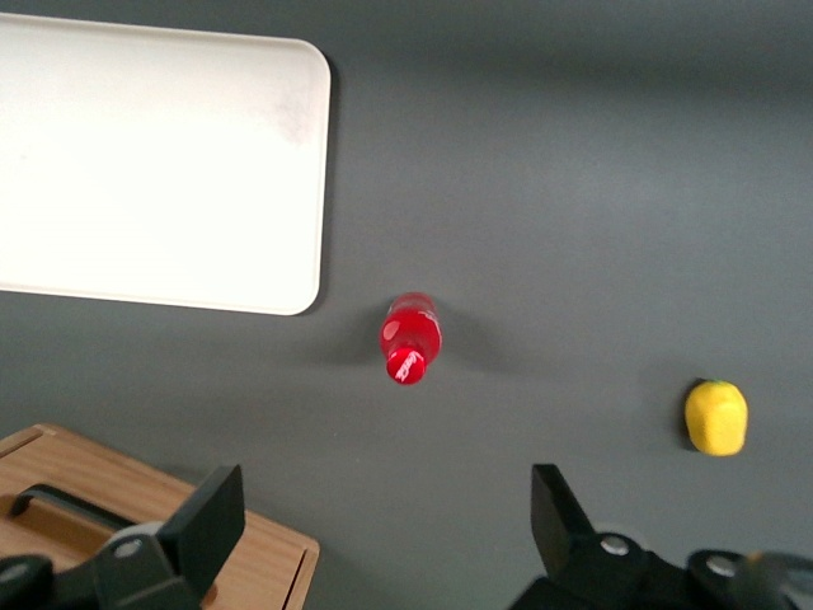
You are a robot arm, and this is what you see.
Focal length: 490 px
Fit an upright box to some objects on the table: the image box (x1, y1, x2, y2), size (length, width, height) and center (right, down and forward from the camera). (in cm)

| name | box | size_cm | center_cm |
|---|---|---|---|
| red bottle | [380, 292, 442, 385] | [4.5, 4.2, 18.2] | [0.5, 1.5, 42.2] |
| yellow toy lemon | [685, 380, 748, 456] | [7.4, 5.0, 4.3] | [31.9, 11.4, 50.3] |

